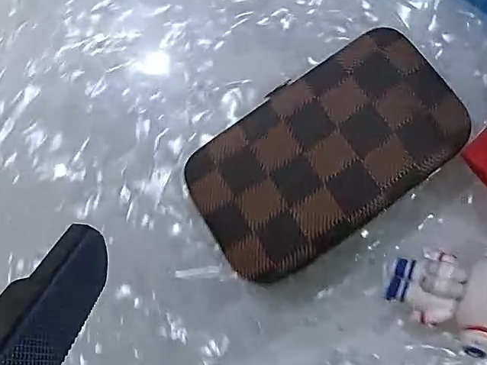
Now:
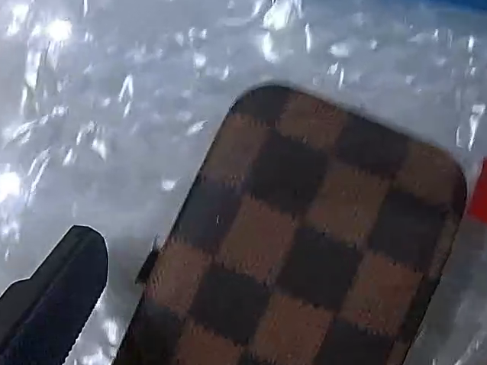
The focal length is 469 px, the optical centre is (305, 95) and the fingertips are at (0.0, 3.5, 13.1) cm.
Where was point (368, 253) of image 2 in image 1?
[394, 135]
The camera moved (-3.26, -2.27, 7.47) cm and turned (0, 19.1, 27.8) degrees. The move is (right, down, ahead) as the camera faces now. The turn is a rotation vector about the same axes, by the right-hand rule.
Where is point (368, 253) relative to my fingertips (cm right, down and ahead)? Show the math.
In image 1: (394, 135)
Lens distortion: small
With the camera's turn undone = (394, 135) rotated by (0, -19.1, -27.8) degrees = (251, 126)
Disparity in y = 126 − 253 = -127 px
Pixels from centre = 126 − 95 = 31 px
Depth = (focal length × move down − pixels from centre × move ahead) / disparity = (469 × (-2.27) − 31 × 7.47) / (-127) = (-1064.63 − 231.57) / (-127) = -1296.2 / (-127) = 10.2 cm
Right of the camera ≈ 1.4 cm
Down from the camera ≈ 3.6 cm
From the fingertips = (right, down, depth) − fingertips = (1.4, 3.6, 10.2) − (0.0, 3.5, 13.1) = (1.4, 0.1, -2.9) cm
Between the fingers? maybe
